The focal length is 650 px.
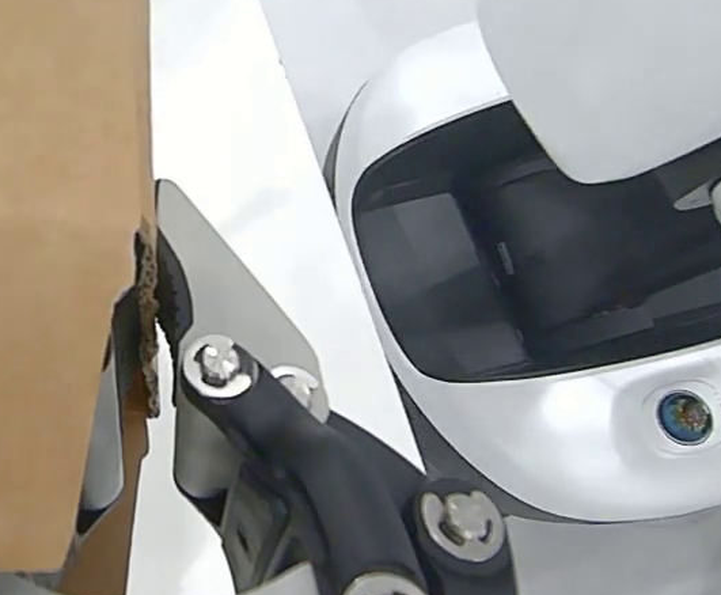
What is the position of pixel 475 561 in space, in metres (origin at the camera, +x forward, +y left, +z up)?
(0.081, -0.012, -0.028)

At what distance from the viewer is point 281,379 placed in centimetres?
9.3

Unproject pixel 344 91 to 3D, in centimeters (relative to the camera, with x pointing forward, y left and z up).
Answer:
(116.5, 2.0, 36.0)

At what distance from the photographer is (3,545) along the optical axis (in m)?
0.057

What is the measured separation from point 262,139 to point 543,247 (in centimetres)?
55.0

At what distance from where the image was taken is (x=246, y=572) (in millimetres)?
93

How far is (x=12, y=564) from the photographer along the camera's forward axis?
0.057 meters

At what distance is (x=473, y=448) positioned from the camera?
0.739m

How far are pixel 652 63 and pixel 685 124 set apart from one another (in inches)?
1.14

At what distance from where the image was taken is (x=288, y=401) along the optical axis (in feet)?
0.290

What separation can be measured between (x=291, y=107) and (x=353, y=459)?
0.304m

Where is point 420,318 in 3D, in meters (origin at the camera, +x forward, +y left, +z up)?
(0.815, -0.064, -0.022)

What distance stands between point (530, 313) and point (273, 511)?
0.779 m

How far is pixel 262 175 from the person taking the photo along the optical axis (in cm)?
34.5

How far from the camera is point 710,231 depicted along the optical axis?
0.818 m

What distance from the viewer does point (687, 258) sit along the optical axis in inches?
32.53

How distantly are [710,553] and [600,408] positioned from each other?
0.521m

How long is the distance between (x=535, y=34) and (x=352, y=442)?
1.004 feet
